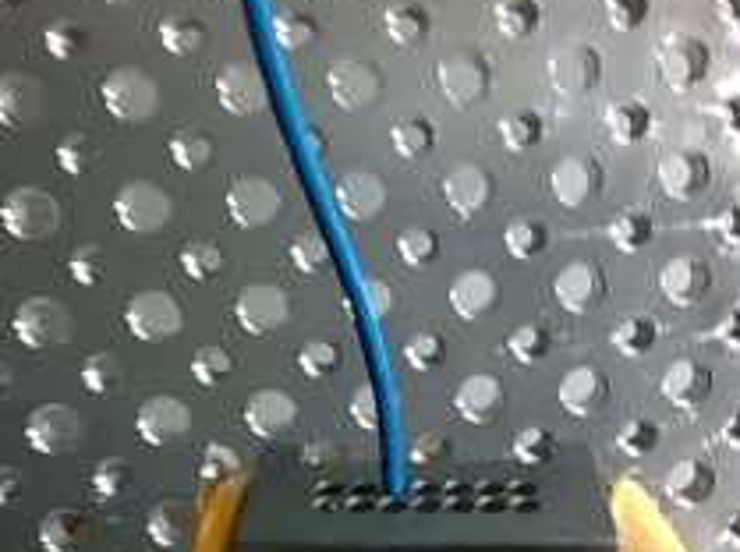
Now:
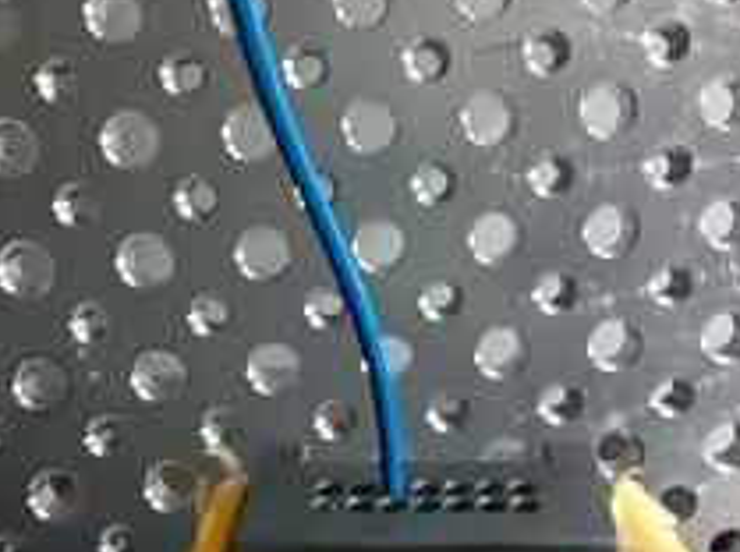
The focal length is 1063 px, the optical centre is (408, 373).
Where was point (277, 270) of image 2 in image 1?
[276, 324]
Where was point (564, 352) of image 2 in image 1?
[538, 397]
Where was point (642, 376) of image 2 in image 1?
[610, 418]
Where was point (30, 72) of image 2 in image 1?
[52, 147]
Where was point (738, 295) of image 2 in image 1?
[695, 345]
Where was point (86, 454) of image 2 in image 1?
[95, 493]
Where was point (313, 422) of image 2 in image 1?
hidden
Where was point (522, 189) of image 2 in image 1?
[499, 250]
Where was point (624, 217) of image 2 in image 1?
[592, 275]
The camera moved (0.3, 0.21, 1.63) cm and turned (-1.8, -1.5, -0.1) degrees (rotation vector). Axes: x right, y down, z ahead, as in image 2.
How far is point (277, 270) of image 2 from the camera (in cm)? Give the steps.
Match in image 1: (276, 324)
Lens distortion: small
Corrected for the turn = (276, 324) rotated by (1.8, 1.5, 0.1) degrees = (304, 290)
Disparity in x = 304 − 277 = 27 px
Pixels from centre = 304 − 408 = -104 px
Depth = (focal length × move right − pixels from centre × move ahead) / disparity = (1063 × 0.3 − (-104) × 1.63) / 27 = (318.9 − (-169.52)) / 27 = 488.42 / 27 = 18.1 cm
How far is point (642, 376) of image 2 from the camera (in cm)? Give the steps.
Match in image 1: (610, 418)
Lens distortion: small
Corrected for the turn = (610, 418) rotated by (1.8, 1.5, 0.1) degrees = (639, 385)
Disparity in y = 385 − 376 = 9 px, too small to triangulate
Depth ≈ 18.9 cm
